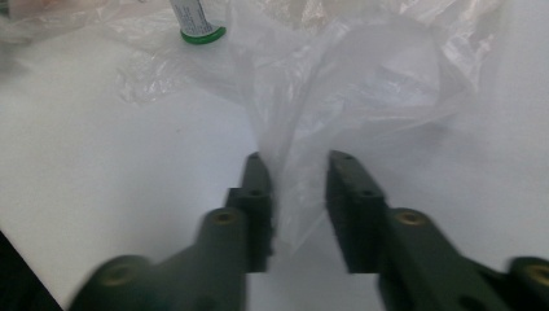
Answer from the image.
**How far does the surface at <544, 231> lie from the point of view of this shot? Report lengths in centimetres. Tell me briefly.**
Approximately 12.8 cm.

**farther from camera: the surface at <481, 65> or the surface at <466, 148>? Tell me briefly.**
The farther one is the surface at <481, 65>.

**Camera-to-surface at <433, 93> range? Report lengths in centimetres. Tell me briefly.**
Roughly 17.2 cm.

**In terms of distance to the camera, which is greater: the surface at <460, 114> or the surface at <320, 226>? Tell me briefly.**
The surface at <460, 114> is the more distant one.

